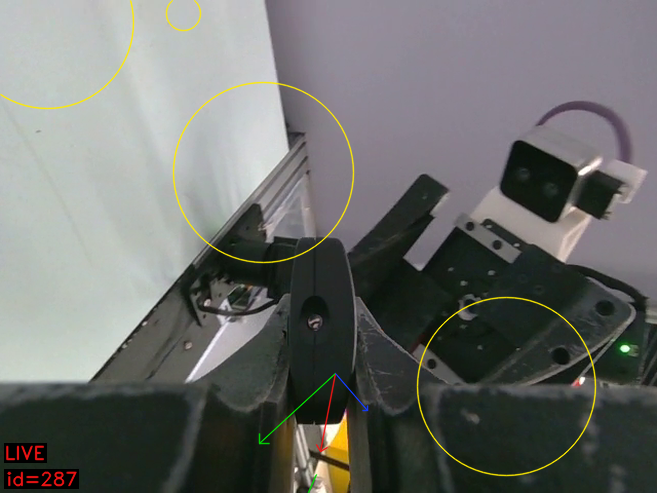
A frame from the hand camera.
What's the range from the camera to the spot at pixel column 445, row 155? 75.1 cm
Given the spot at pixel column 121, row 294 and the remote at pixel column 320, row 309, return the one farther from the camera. the spot at pixel column 121, row 294
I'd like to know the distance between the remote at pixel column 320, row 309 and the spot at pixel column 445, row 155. 70.6 cm
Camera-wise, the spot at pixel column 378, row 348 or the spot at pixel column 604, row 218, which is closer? the spot at pixel column 378, row 348
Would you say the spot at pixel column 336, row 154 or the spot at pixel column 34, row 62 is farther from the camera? the spot at pixel column 336, row 154
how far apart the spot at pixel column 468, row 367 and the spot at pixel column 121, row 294 34.1 cm
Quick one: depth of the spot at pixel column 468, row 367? 25.1 cm
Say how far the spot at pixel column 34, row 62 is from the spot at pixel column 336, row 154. 54.8 cm
